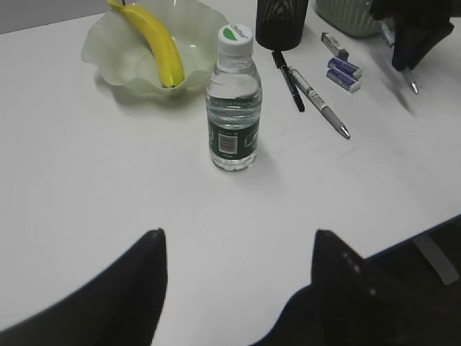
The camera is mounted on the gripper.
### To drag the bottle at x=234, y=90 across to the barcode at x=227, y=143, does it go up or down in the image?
Down.

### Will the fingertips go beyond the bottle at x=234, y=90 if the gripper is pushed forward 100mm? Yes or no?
No.

